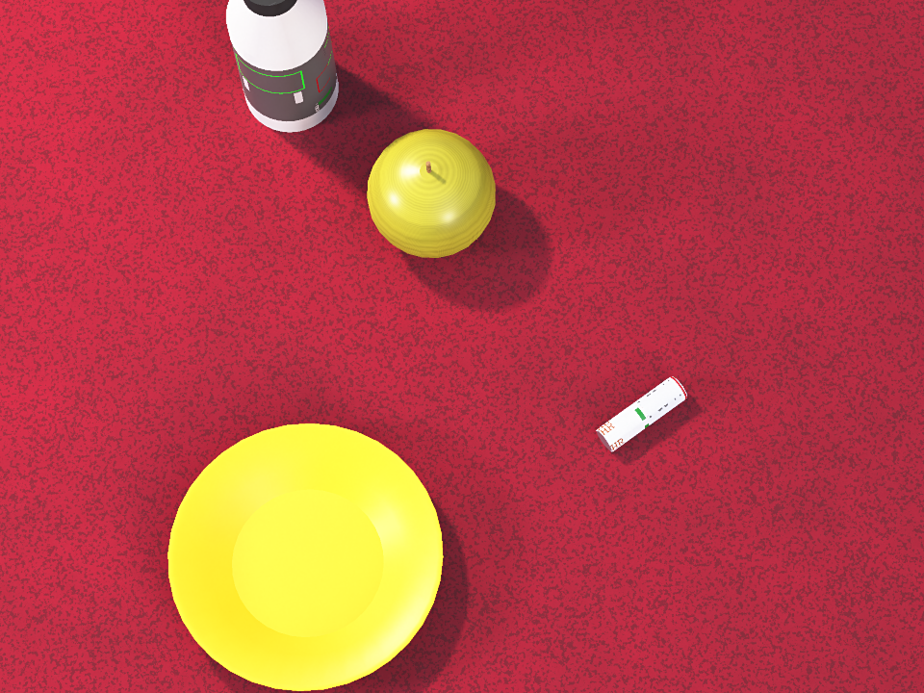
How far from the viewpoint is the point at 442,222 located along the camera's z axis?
1446 millimetres

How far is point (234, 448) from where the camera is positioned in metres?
1.44

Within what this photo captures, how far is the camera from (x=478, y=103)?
5.004 feet

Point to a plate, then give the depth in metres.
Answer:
(305,556), 1.440 metres

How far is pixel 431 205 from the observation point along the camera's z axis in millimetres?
1443

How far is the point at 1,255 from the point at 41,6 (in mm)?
150

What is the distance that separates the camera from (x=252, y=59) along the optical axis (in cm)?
144.0

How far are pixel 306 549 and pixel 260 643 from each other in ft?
0.18

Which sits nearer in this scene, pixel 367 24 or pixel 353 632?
pixel 353 632

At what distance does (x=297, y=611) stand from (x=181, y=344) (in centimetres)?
16.2

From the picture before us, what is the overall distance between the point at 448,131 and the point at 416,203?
90 millimetres

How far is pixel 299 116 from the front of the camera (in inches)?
59.25

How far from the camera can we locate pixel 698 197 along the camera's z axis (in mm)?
1503

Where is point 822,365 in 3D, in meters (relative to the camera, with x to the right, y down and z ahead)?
(0.192, 0.010, 1.470)

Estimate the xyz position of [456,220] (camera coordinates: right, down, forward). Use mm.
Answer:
(-3, -66, 1448)

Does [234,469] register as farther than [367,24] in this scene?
No

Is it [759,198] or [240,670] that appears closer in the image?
[240,670]

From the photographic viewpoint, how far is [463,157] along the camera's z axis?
4.764 feet
